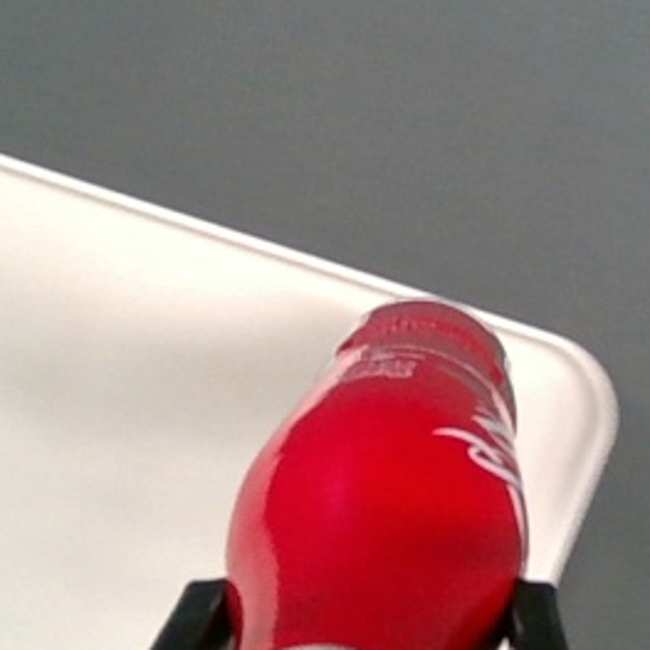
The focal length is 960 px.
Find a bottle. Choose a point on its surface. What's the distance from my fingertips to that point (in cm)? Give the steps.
Where the fingertips would meet: pixel (357, 630), depth ~ 15.5 cm
Bottle: pixel (381, 510), depth ~ 13.9 cm
Forward = object depth - fingertip depth = 13.9 - 15.5 = -1.6 cm
Right of the fingertips ~ 0.5 cm
Down from the fingertips ~ -2.3 cm
Straight-line distance = sqrt(forward**2 + right**2 + down**2) = sqrt((-1.6)**2 + 0.5**2 + (-2.3)**2) = 2.8 cm
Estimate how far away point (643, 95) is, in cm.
35.1
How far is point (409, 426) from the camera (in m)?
0.155
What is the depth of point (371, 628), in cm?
12.1
